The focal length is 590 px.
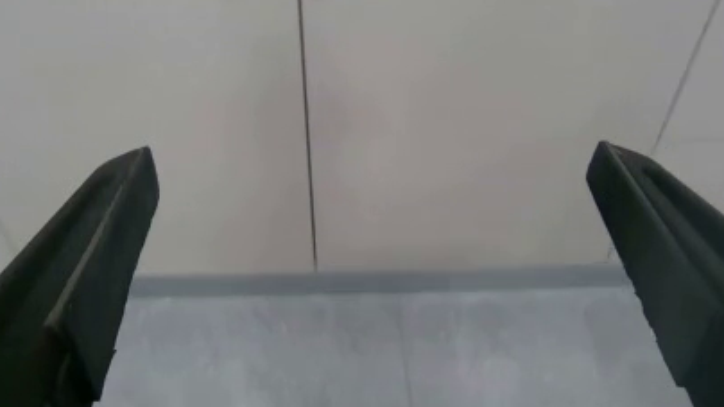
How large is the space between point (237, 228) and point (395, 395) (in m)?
0.328

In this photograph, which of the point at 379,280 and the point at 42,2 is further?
the point at 379,280

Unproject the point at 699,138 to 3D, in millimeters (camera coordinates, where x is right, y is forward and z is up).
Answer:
(402, 705, 77)

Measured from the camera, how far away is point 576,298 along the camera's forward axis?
3.084 feet

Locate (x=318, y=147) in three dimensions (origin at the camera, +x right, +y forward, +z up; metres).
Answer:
(-0.050, 0.661, 0.064)

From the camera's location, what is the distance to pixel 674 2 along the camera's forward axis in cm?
57.5

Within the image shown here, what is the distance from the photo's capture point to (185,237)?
0.742m

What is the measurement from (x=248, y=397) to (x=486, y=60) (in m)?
0.554

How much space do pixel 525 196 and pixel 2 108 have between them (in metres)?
0.608

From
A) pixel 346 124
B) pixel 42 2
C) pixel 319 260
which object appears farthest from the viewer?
pixel 319 260

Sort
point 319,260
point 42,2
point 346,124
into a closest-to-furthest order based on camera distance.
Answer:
1. point 42,2
2. point 346,124
3. point 319,260

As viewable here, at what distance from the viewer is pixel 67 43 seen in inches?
21.32

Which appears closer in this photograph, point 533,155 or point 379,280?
point 533,155

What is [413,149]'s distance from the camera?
675 mm

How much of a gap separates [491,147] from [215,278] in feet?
1.375

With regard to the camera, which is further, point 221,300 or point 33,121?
point 221,300

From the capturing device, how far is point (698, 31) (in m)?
0.601

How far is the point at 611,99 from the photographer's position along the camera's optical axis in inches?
25.57

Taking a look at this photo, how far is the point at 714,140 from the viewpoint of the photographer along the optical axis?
710 mm

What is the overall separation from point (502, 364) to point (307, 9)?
1.925 ft

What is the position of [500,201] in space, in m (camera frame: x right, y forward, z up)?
(0.176, 0.749, 0.003)

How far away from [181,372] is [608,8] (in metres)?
0.714

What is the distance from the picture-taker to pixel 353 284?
2.991ft
